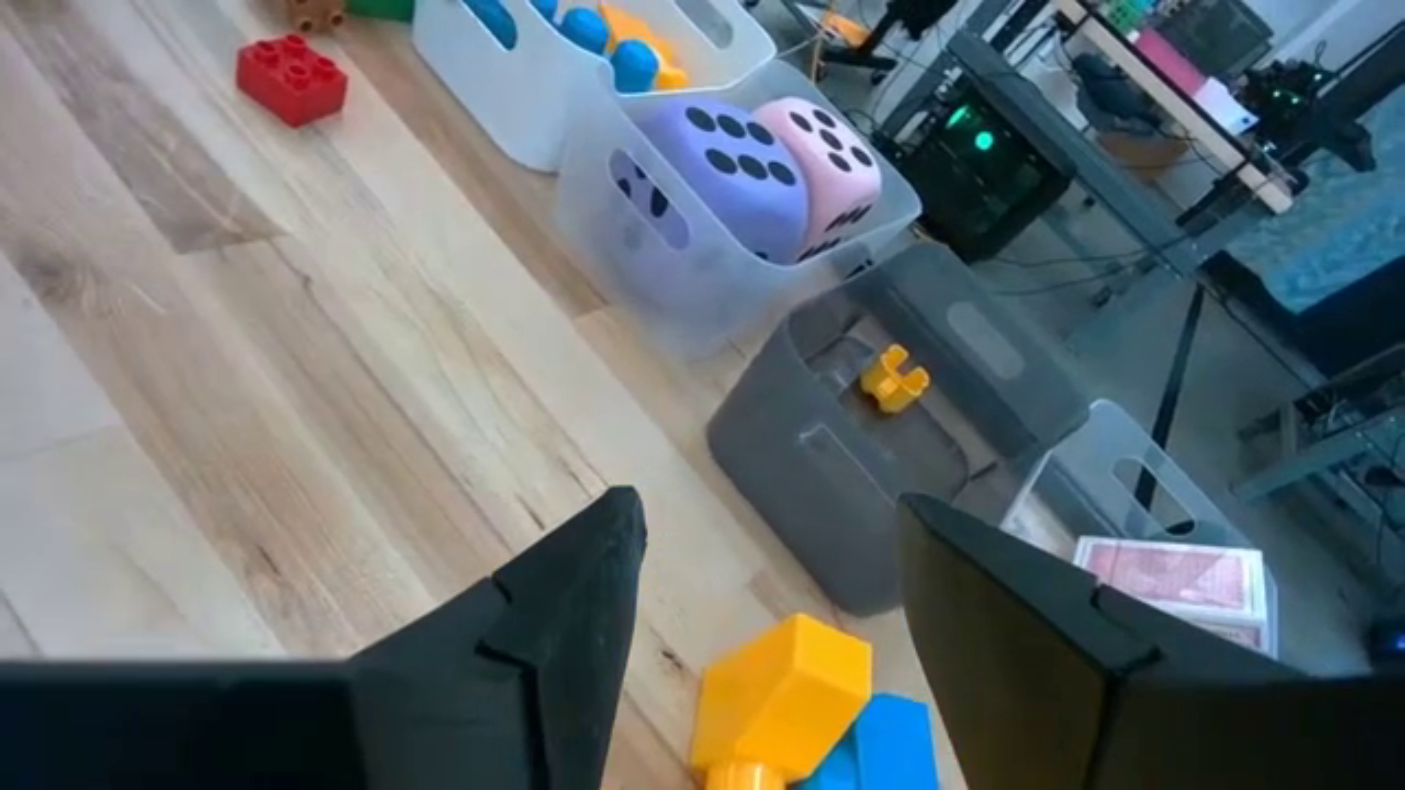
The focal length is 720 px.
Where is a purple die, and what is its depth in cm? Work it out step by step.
Position in the image: (725, 152)
Edges: (677, 99), (803, 240)
Span in pixels = sqrt((803 - 677)^2 + (240 - 99)^2) = 189 px
Physical span ≈ 9.2 cm
Depth = focal length * physical span / span in pixels = 720 * 9.2 / 189 = 35.0 cm
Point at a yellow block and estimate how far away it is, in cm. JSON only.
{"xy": [787, 690], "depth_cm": 22.7}
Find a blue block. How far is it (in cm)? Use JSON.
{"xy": [881, 758], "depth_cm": 26.0}
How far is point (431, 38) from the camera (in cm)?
39.4
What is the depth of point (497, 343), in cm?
31.8
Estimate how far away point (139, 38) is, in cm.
31.1
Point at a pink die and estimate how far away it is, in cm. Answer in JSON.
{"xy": [830, 152], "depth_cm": 40.9}
